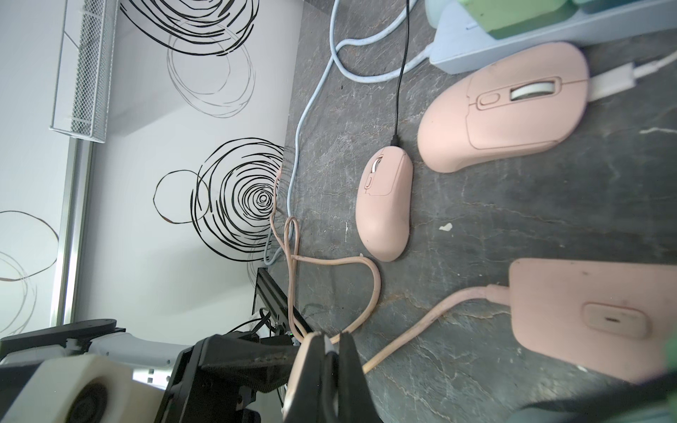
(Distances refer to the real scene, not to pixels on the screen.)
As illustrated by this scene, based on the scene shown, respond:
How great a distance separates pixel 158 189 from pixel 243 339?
1.726 feet

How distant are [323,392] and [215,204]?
614 mm

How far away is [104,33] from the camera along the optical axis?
0.453 m

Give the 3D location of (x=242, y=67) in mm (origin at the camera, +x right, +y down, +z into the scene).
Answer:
(-227, -338, 603)

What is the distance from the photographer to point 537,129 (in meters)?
0.132

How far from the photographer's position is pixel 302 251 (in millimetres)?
441

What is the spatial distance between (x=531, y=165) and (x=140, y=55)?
70.3 centimetres

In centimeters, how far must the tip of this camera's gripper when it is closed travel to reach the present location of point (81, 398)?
10.3

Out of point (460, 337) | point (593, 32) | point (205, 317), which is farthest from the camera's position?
point (205, 317)

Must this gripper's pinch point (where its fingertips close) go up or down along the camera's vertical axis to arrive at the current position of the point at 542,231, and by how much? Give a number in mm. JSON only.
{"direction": "up", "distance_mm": 38}

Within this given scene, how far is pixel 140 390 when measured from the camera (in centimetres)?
13.1

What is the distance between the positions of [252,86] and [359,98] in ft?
1.341

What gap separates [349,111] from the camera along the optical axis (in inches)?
13.70

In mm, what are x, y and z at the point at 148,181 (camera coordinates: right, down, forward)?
(-411, -61, 533)

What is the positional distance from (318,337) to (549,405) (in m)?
0.147

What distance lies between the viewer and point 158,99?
0.529 metres

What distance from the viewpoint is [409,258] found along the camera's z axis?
228mm

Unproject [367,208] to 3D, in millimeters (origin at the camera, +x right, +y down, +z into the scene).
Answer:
(36, -2, 235)

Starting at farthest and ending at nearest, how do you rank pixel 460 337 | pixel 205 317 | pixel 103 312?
pixel 205 317
pixel 103 312
pixel 460 337

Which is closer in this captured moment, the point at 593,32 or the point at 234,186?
the point at 593,32

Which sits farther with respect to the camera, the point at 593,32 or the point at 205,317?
the point at 205,317

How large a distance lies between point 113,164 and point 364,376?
0.654 metres

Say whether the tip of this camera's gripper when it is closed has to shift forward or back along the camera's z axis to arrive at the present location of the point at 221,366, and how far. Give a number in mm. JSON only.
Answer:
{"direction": "forward", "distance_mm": 54}

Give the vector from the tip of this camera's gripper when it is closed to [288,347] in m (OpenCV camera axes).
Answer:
(-0.029, 0.033, 0.060)

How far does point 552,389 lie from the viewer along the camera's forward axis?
133mm

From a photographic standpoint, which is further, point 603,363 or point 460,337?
point 460,337

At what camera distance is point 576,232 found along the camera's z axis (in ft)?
0.431
